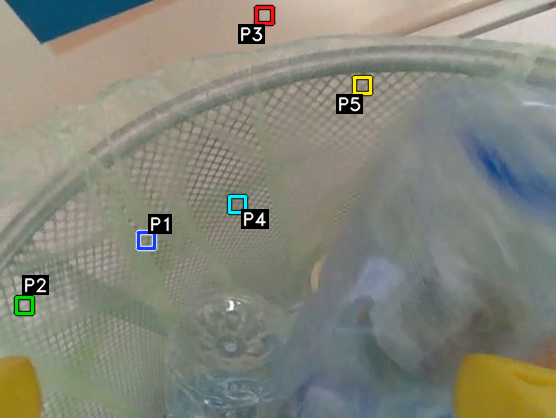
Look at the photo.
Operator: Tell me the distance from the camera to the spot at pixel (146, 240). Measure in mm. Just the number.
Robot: 177
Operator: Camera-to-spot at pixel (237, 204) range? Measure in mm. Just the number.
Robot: 192
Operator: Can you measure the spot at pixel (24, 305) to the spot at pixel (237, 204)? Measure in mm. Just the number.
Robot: 84
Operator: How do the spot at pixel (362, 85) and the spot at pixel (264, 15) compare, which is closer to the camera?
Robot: spot at pixel (362, 85)
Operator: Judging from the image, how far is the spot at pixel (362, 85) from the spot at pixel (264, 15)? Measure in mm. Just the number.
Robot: 301
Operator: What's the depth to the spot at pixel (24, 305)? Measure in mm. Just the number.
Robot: 145
